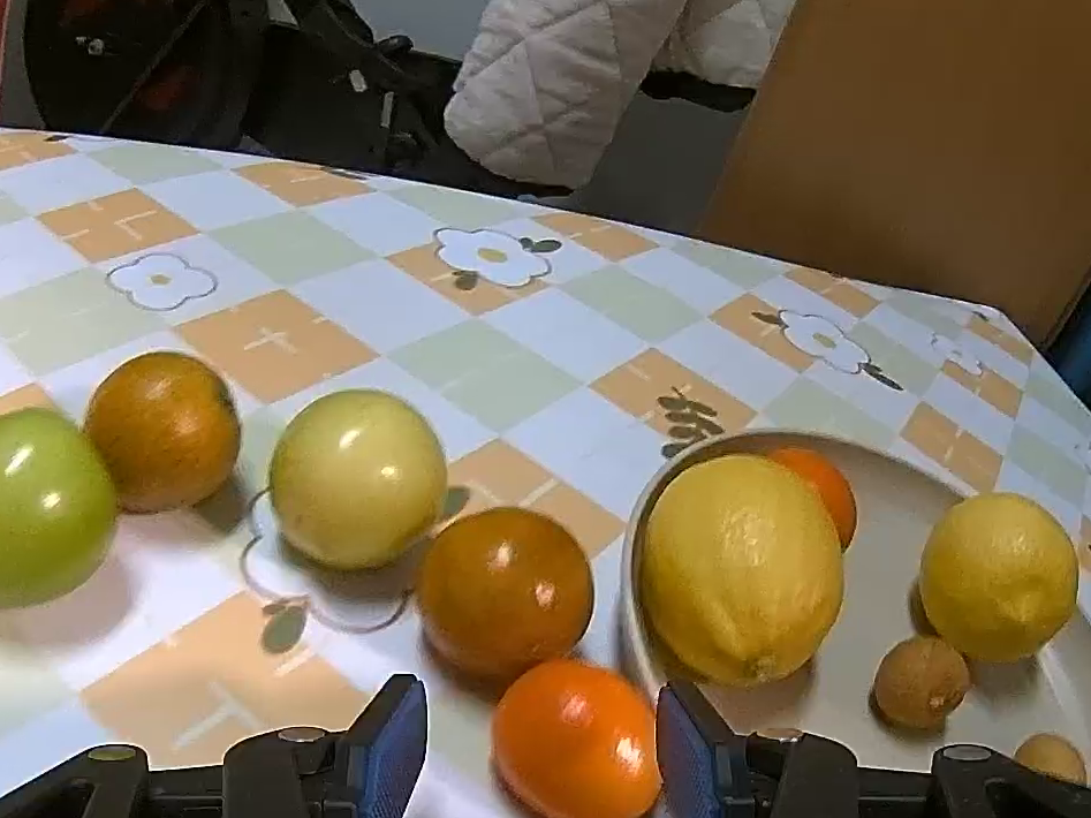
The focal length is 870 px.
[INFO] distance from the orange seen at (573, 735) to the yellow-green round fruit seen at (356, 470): 3.3 inches
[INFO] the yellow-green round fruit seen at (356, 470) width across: 1.8 inches
